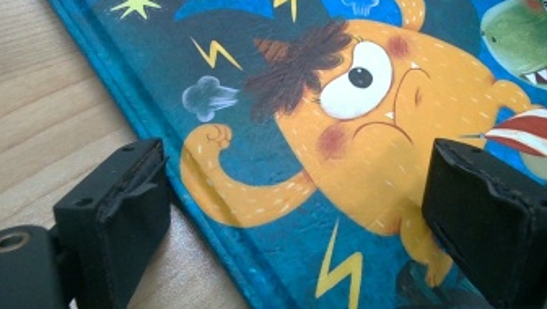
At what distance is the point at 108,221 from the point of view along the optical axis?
6.4 centimetres

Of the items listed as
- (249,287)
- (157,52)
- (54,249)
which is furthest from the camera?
(157,52)

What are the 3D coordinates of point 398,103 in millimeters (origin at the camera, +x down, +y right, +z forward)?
(-17, 42, 118)

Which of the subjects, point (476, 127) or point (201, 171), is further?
point (476, 127)

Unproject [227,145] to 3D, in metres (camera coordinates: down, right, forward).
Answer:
(-0.003, -0.013, 0.101)

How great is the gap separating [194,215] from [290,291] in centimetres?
3.1

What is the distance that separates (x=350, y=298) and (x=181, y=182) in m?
0.053

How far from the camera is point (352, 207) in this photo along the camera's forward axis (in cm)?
9.8

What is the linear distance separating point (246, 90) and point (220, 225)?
0.141 feet

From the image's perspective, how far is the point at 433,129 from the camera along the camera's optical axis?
115 mm

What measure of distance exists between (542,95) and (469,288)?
8.9cm

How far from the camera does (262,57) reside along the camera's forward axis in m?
0.119

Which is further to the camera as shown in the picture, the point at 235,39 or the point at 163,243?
the point at 235,39

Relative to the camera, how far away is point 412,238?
9.6 cm

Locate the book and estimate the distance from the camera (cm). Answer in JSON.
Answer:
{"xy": [354, 93], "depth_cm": 11.7}

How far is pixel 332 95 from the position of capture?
115mm

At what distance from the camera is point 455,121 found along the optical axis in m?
0.120

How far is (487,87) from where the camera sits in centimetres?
13.2
